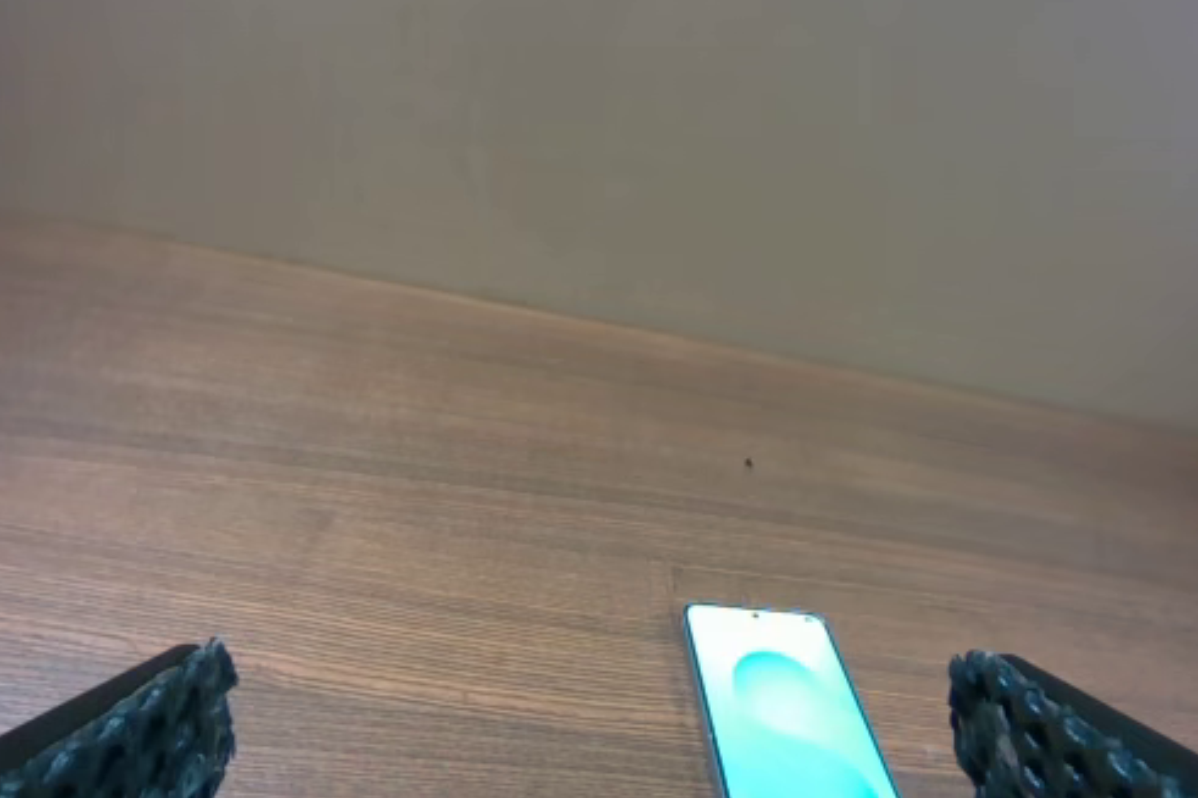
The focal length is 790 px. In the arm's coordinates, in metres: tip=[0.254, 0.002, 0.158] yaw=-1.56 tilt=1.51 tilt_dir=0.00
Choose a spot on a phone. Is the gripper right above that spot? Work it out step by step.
Phone: pixel (796, 752)
Going straight down, the gripper lands: below the picture
Offset right in the picture: about 0.109 m
Offset up in the picture: about 0.128 m
Picture right, in the arm's axes = (cos(yaw), sin(yaw)) = (cos(-1.56), sin(-1.56)) = (0.011, -1.000)
Picture up, in the arm's axes = (-sin(yaw), cos(yaw)) = (1.000, 0.011)
Move = offset right * picture right + offset up * picture up = 0.109 * (0.011, -1.000) + 0.128 * (1.000, 0.011) = (0.129, -0.108) m
Goal = tip + move = (0.254, 0.002) + (0.129, -0.108) = (0.383, -0.106) m
Distance to move = sqrt(0.129^2 + (-0.108)^2) = 0.168 m
Lined up (within 0.02 m)? 0.168 >= 0.02, so no
